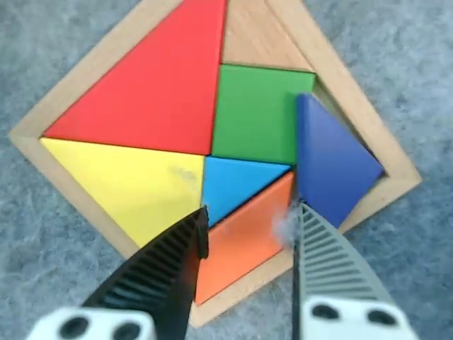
Operator: Find the real distance, not the image one, between the green square @ (258, 113) and the dark blue triangle @ (333, 171). I need it in cm. A rough figure will do. Just the number.
Robot: 4
Operator: Does the green square stretch wider than 1 cm? Reply YES or NO.
Robot: YES
Operator: Straight-line distance, the tray @ (79, 87) to the big red triangle @ (156, 86), in cm? A rough figure will do. Just the number.
Robot: 3
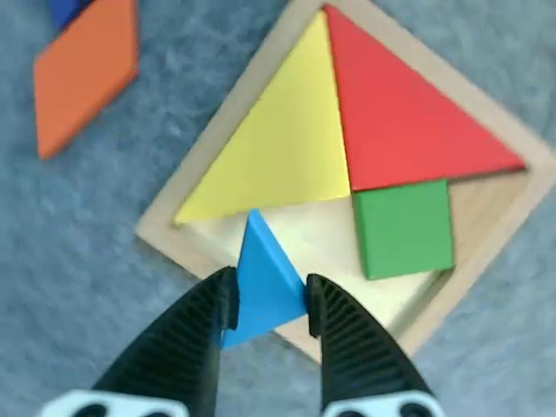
Operator: Find the real distance, not the image one, between the yellow triangle @ (274, 148) and the red triangle @ (400, 114). I need it in cm. A rough figure will do. Just the number.
Robot: 5
Operator: Straight-line distance, the green square @ (401, 228) to the square wooden tray @ (218, 114), in cm? A rough figure will do. Just the number.
Robot: 8
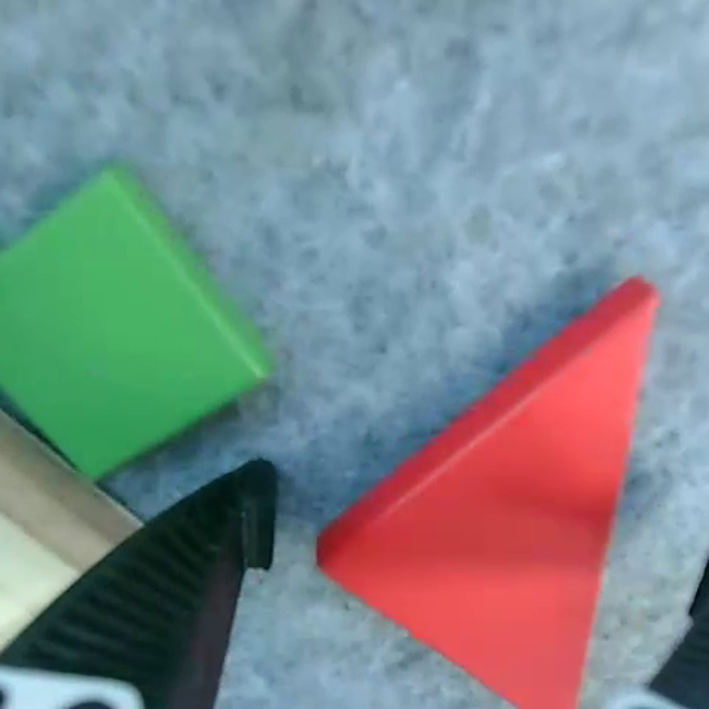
Operator: Find the real distance, not the image one, between the green square @ (102, 319) and the red triangle @ (502, 533). I need it in cm. A rough figure will do. Just the number.
Robot: 7
